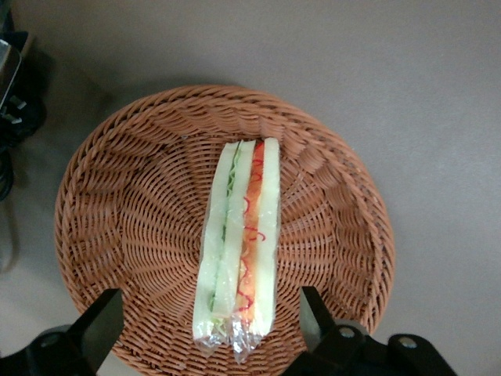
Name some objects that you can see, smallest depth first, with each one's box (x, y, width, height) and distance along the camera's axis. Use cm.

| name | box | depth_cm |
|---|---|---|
| wrapped sandwich | [193, 138, 86, 224] | 18.4 |
| brown wicker basket | [56, 85, 339, 290] | 29.8 |

